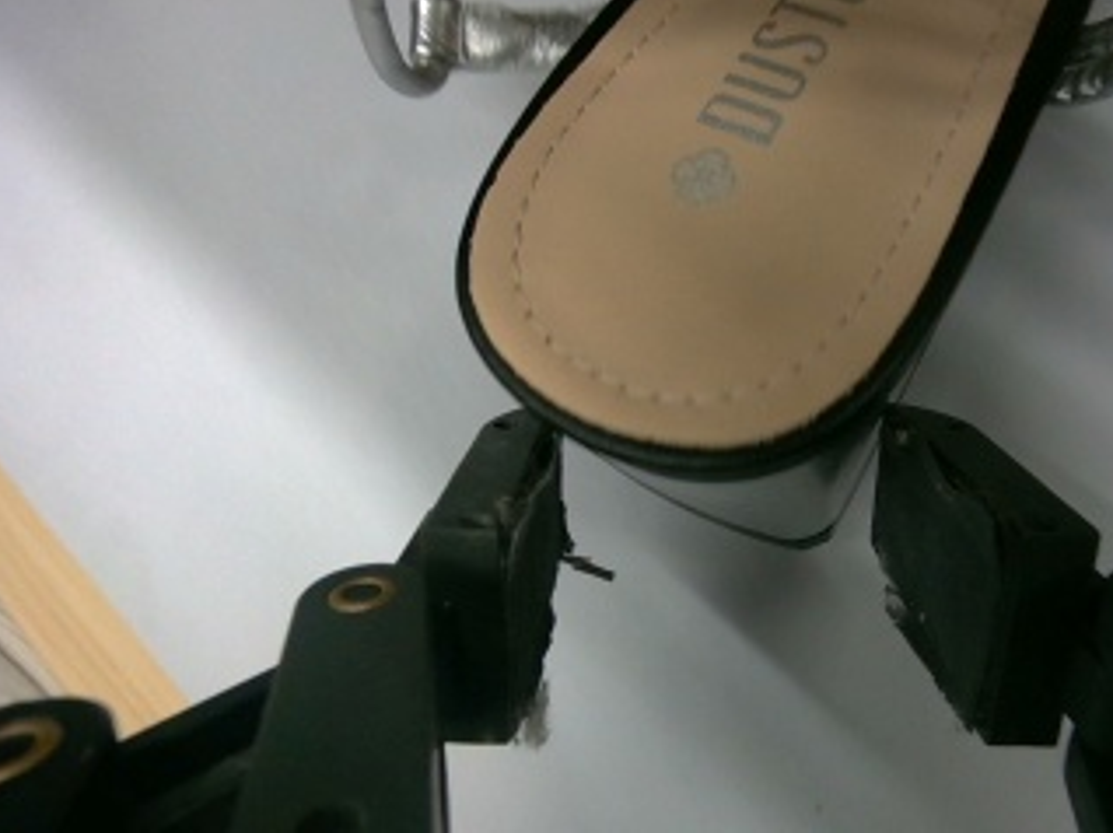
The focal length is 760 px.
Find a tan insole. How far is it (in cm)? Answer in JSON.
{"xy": [722, 201], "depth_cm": 10.4}
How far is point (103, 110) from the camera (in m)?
0.19
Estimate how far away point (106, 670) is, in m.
0.15
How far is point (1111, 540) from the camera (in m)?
0.12
